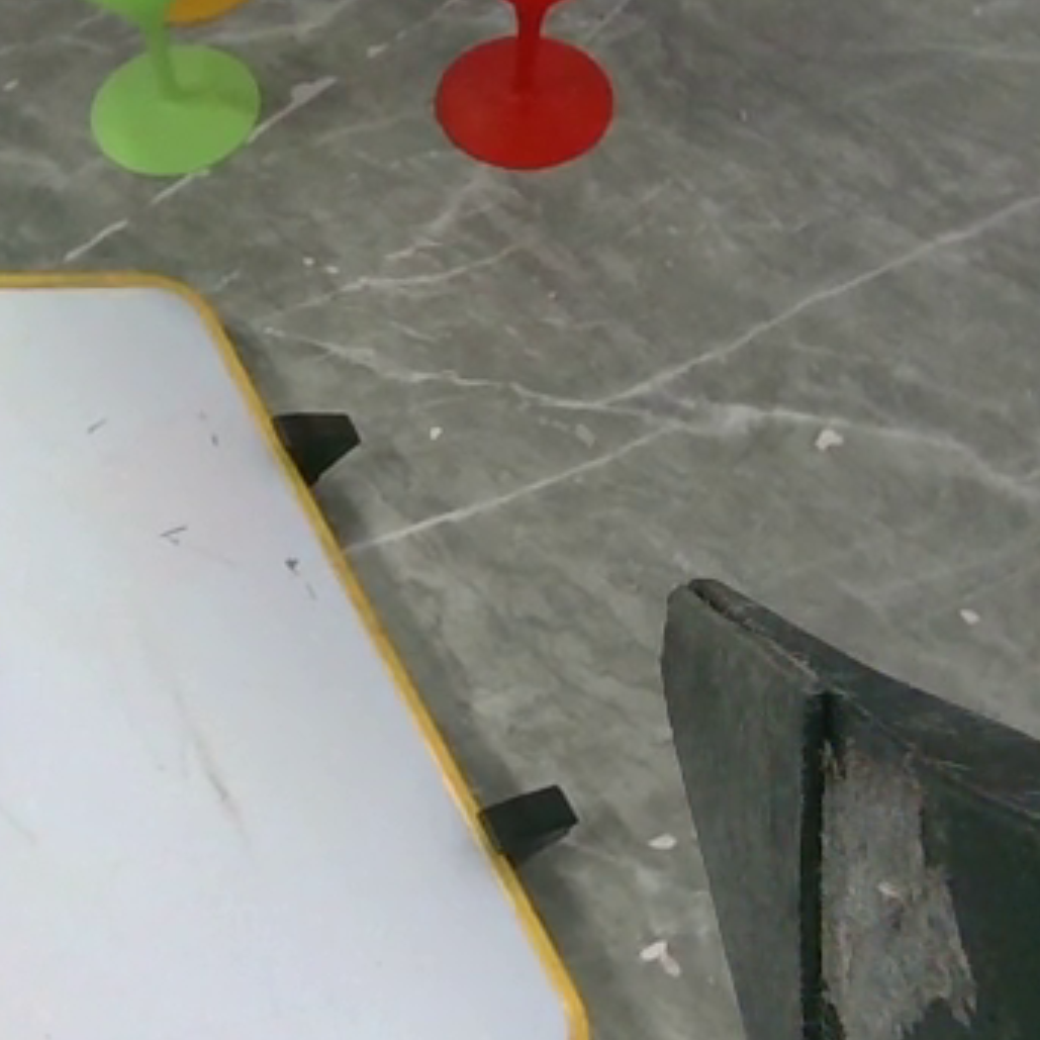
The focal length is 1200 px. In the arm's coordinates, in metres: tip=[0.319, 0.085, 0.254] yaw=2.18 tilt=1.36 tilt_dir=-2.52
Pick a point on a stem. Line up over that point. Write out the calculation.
Stem: pixel (532, 16)
Where the gripper would land: (410, 857)
Error right in the image ~ 0.051 m
Error up in the image ~ 0.302 m
Image right, in the arm's axes = (cos(yaw), sin(yaw)) = (cos(2.18), sin(2.18)) = (-0.572, 0.820)
Image up, in the arm's axes = (-sin(yaw), cos(yaw)) = (-0.820, -0.572)
Move = error right * image right + error up * image up = 0.051 * (-0.572, 0.820) + 0.302 * (-0.820, -0.572) = (-0.277, -0.131) m
New position = tip + move = (0.319, 0.085) + (-0.277, -0.131) = (0.042, -0.046) m
Distance to move = sqrt((-0.277)**2 + (-0.131)**2) = 0.306 m
Lined up before moving (within 0.02 m)? 0.306 >= 0.02, so no
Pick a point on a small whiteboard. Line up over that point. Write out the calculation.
Small whiteboard: pixel (234, 950)
Where the gripper would land: (410, 857)
Error right in the image ~ -0.043 m
Error up in the image ~ -0.026 m
Image right, in the arm's axes = (cos(yaw), sin(yaw)) = (cos(2.18), sin(2.18)) = (-0.572, 0.820)
Image up, in the arm's axes = (-sin(yaw), cos(yaw)) = (-0.820, -0.572)
Move = error right * image right + error up * image up = -0.043 * (-0.572, 0.820) + (-0.026) * (-0.820, -0.572) = (0.046, -0.020) m
New position = tip + move = (0.319, 0.085) + (0.046, -0.020) = (0.365, 0.065) m
Distance to move = sqrt(0.046**2 + (-0.020)**2) = 0.050 m
Lined up before moving (within 0.02 m)? 0.050 >= 0.02, so no
